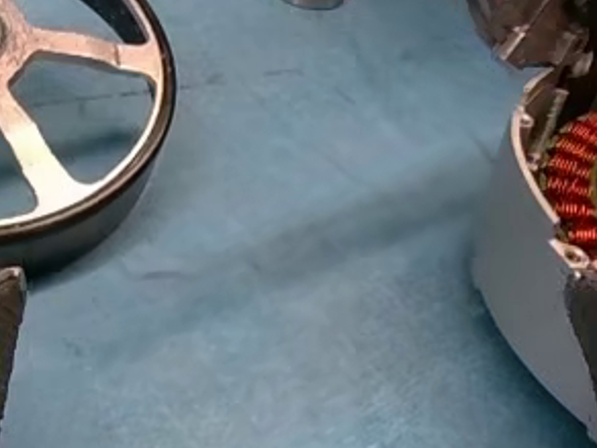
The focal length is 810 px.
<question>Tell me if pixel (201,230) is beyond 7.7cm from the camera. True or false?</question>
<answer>True.</answer>
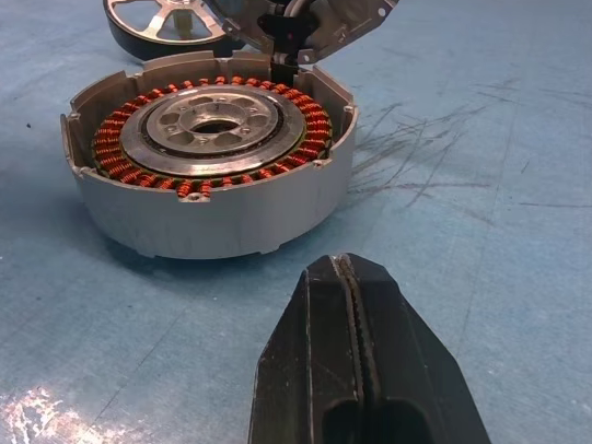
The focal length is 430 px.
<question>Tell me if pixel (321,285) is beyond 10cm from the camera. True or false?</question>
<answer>False.</answer>
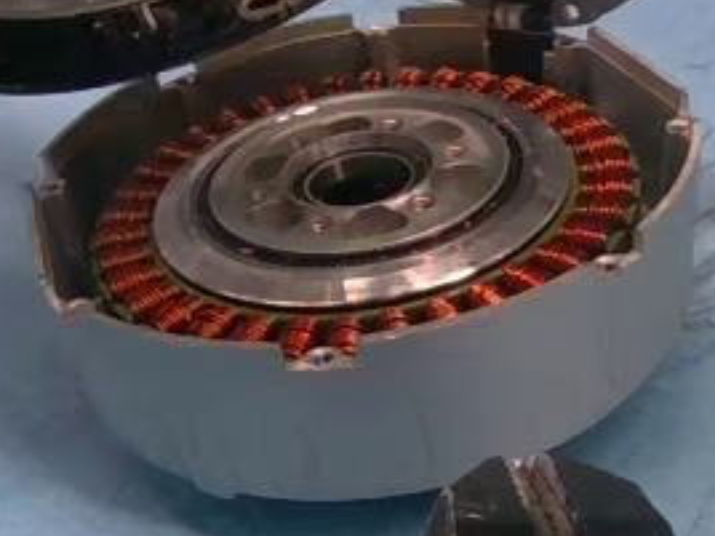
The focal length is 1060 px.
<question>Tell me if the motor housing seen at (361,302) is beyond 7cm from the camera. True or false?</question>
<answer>True.</answer>
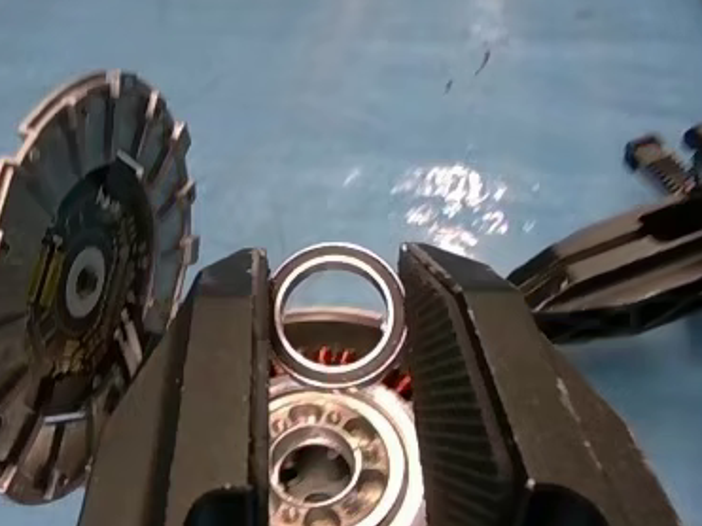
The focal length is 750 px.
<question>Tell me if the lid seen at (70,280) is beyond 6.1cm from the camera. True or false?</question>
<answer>True.</answer>
